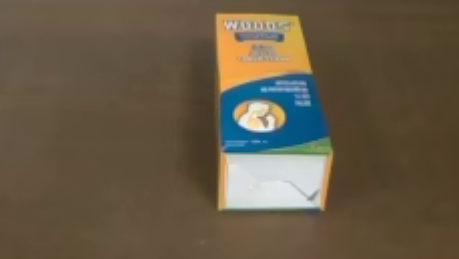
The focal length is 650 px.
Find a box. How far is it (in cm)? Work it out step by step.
Position in the image: (273, 133)
Opposite edges: (217, 112), (321, 112)
Size in pixels = 321 − 217 = 104 px
Physical size ≈ 5.6 cm
Depth = focal length × physical size / size in pixels = 650 × 5.6 / 104 = 35.0 cm
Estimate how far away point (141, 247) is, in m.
0.316
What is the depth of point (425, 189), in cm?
35.8
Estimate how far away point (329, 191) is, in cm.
35.5
